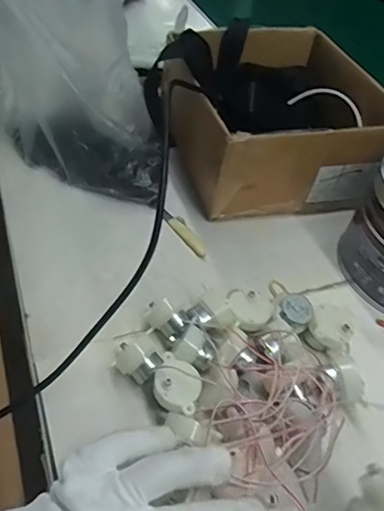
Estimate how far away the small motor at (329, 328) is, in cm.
39.2
